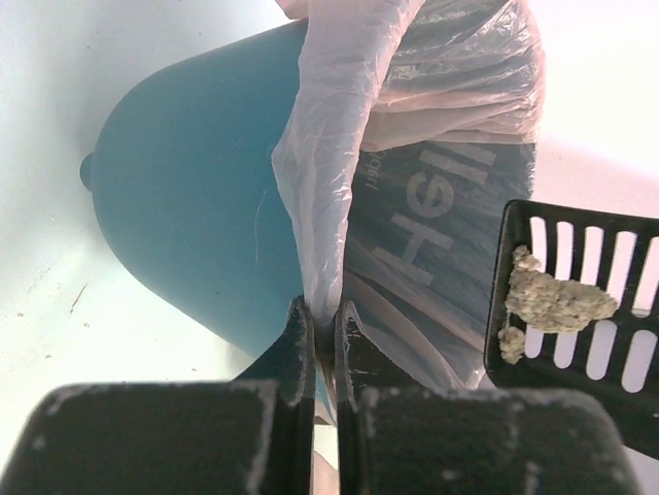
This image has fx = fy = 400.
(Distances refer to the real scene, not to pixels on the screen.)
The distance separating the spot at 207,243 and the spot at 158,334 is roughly 0.20 m.
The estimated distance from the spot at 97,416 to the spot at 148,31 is 0.40 m.
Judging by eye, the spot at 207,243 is 0.20 m from the camera.
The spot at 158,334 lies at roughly 0.36 m from the camera.
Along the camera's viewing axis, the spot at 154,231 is 0.23 m out.
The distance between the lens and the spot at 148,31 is 0.34 m.
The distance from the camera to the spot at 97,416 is 0.03 m.
